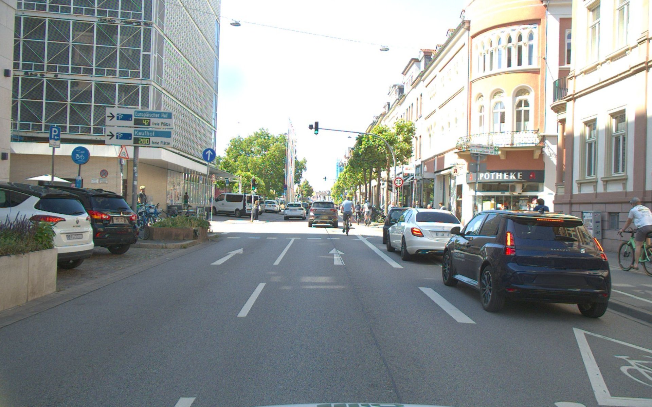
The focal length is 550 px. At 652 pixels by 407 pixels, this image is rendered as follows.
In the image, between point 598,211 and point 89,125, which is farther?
point 89,125

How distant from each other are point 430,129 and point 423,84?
5.19 metres

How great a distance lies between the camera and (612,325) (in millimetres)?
7634

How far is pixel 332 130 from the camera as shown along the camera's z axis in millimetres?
37808

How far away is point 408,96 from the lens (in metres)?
63.7

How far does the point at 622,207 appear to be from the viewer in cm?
1866

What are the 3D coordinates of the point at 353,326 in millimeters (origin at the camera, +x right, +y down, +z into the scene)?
(275, 1499, 6849)

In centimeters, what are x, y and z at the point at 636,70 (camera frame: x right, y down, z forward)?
(998, -404, 1792)

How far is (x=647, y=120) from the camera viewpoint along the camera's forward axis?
57.0ft

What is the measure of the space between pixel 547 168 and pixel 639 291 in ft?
82.9

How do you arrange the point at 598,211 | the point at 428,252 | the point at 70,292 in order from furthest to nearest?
1. the point at 598,211
2. the point at 428,252
3. the point at 70,292

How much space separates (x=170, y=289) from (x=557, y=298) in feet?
20.5

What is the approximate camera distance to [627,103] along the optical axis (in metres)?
18.6

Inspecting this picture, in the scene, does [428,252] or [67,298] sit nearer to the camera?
[67,298]

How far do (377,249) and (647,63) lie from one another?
1023 cm

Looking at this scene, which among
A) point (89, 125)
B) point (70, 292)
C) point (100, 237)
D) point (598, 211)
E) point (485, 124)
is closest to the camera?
point (70, 292)

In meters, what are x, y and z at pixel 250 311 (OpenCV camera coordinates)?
(-1.13, 1.48, 7.63)

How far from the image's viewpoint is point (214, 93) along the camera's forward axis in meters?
65.9

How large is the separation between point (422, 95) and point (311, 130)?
20.4m

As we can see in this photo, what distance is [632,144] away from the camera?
18.2m

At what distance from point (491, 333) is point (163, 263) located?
9.33 m

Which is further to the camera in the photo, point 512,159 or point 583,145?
point 512,159

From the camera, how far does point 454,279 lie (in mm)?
10590
